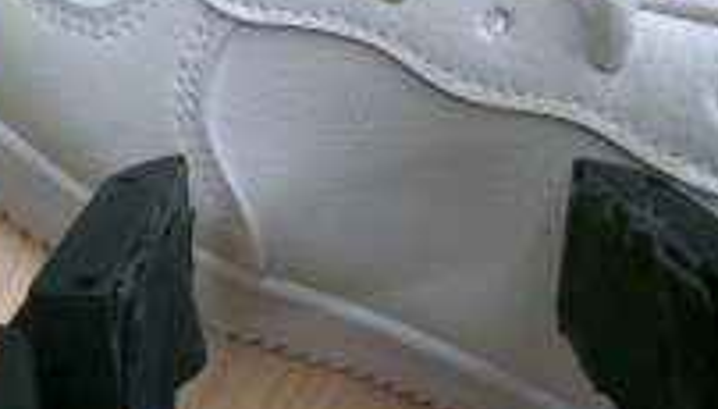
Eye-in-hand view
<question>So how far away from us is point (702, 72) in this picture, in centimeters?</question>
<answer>10.5</answer>
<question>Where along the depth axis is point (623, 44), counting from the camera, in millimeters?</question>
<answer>106</answer>
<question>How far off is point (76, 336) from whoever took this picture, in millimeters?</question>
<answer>71</answer>
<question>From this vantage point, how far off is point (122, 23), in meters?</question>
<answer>0.127</answer>
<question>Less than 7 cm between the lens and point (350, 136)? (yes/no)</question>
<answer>no</answer>
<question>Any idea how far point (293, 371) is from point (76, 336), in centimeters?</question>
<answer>9.9</answer>
